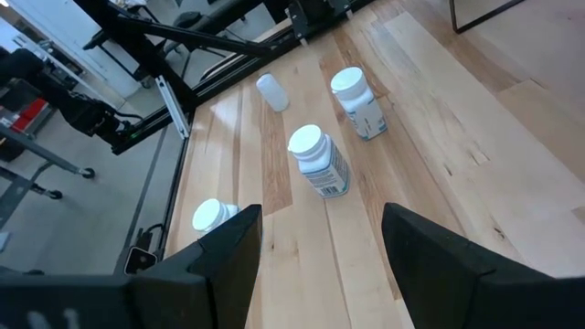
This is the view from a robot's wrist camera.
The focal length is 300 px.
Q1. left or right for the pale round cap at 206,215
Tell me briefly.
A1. For alignment with the pale round cap at 206,215, the direction of travel is left.

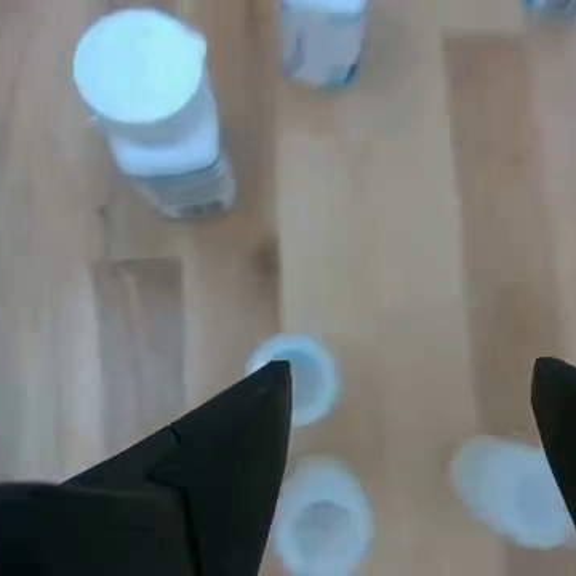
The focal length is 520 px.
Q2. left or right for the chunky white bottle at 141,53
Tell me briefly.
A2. For alignment with the chunky white bottle at 141,53, the direction of travel is left.

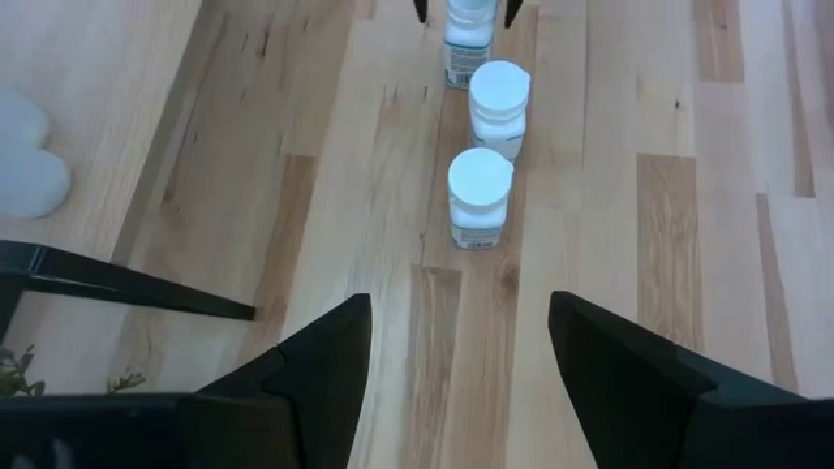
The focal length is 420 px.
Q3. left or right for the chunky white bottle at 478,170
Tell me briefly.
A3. For alignment with the chunky white bottle at 478,170, the direction of travel is right.

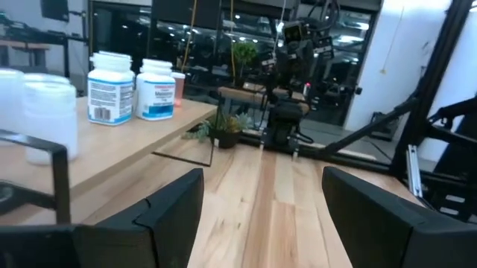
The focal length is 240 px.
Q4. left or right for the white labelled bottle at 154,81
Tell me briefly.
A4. For alignment with the white labelled bottle at 154,81, the direction of travel is left.

